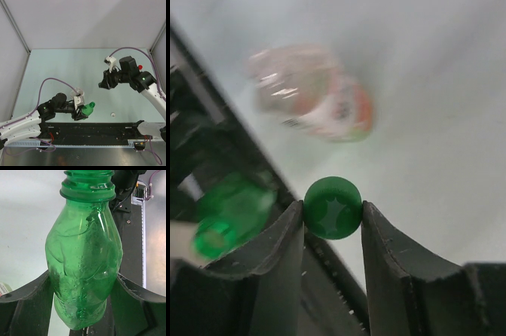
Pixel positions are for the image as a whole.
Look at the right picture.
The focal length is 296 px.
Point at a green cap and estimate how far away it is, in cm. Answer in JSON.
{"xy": [332, 206], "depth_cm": 13.7}
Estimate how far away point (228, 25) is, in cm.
54.2
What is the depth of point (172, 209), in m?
0.265
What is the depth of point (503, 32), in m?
0.377
